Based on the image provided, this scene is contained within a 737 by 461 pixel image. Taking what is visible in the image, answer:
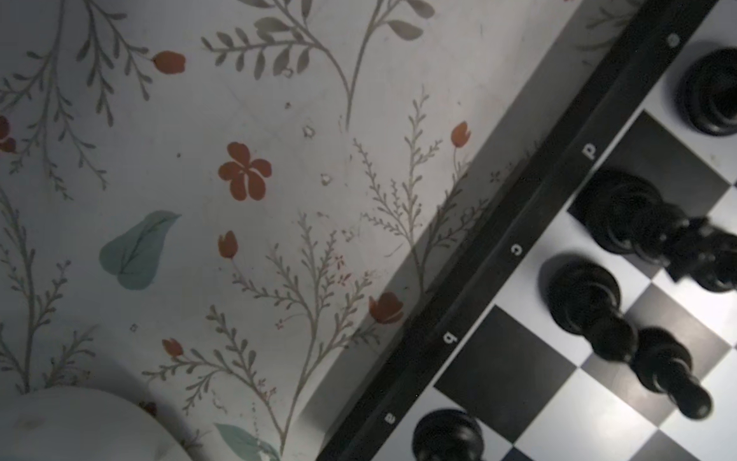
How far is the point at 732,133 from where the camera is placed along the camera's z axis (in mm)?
92

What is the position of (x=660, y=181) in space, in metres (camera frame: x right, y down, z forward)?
(0.079, -0.012, 0.103)

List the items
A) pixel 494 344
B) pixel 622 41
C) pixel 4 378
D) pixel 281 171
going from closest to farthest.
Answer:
pixel 622 41 < pixel 494 344 < pixel 281 171 < pixel 4 378

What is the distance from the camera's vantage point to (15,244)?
0.551 ft

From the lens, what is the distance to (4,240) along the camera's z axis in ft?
0.553

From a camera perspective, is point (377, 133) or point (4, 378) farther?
point (4, 378)

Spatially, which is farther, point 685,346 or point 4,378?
point 4,378

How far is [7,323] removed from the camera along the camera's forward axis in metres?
0.175

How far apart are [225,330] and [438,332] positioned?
3.02 inches

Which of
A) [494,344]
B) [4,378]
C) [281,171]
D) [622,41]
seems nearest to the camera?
[622,41]

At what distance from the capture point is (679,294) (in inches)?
4.21

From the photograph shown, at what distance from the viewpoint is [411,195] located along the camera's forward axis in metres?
0.135

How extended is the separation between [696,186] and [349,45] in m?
0.105

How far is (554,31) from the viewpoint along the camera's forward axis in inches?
4.61

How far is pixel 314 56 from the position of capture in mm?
134

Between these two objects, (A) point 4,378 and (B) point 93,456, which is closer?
(B) point 93,456

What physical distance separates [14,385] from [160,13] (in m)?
0.136

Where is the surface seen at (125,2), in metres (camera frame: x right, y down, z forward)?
(-0.069, -0.063, 0.143)

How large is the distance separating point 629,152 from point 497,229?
40mm

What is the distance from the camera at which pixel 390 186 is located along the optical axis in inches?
5.36

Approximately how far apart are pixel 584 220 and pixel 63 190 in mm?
164

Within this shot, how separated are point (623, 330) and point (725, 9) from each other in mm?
79

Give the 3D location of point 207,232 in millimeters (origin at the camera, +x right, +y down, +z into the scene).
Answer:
(-51, 1, 153)
